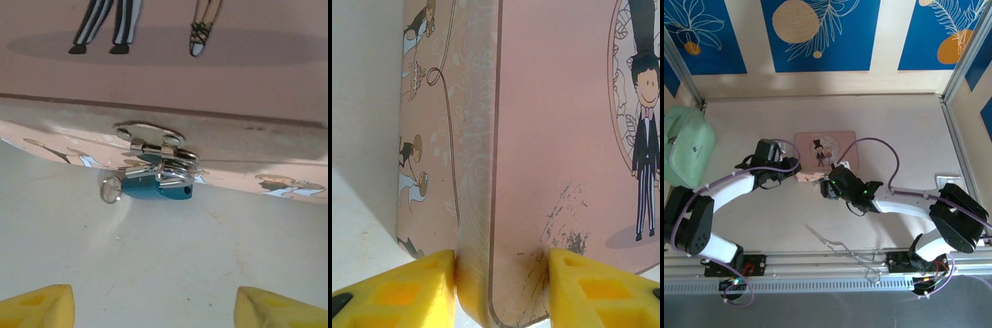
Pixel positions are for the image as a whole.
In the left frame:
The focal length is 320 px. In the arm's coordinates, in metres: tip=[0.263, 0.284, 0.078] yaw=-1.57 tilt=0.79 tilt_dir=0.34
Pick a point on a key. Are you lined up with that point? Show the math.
Key: pixel (109, 190)
Going straight down, the gripper lands at: (196, 291)
Error right in the picture: about -0.048 m
Error up in the picture: about 0.053 m
Picture right, in the arm's axes = (cos(yaw), sin(yaw)) = (cos(-1.57), sin(-1.57)) = (0.001, -1.000)
Picture up, in the arm's axes = (-sin(yaw), cos(yaw)) = (1.000, 0.001)
Move = error right * picture right + error up * picture up = -0.048 * (0.001, -1.000) + 0.053 * (1.000, 0.001) = (0.053, 0.048) m
New position = tip + move = (0.263, 0.284) + (0.053, 0.048) = (0.316, 0.332) m
Distance to move = sqrt(0.053^2 + 0.048^2) = 0.072 m
Lined up (within 0.02 m)? 0.072 >= 0.02, so no
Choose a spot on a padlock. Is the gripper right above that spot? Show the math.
Padlock: pixel (160, 184)
Going straight down, the gripper lands at: (196, 291)
Error right in the picture: about -0.007 m
Error up in the picture: about 0.044 m
Picture right, in the arm's axes = (cos(yaw), sin(yaw)) = (cos(-1.57), sin(-1.57)) = (0.001, -1.000)
Picture up, in the arm's axes = (-sin(yaw), cos(yaw)) = (1.000, 0.001)
Move = error right * picture right + error up * picture up = -0.007 * (0.001, -1.000) + 0.044 * (1.000, 0.001) = (0.044, 0.007) m
New position = tip + move = (0.263, 0.284) + (0.044, 0.007) = (0.307, 0.291) m
Distance to move = sqrt(0.044^2 + 0.007^2) = 0.045 m
Lined up (within 0.02 m)? 0.045 >= 0.02, so no
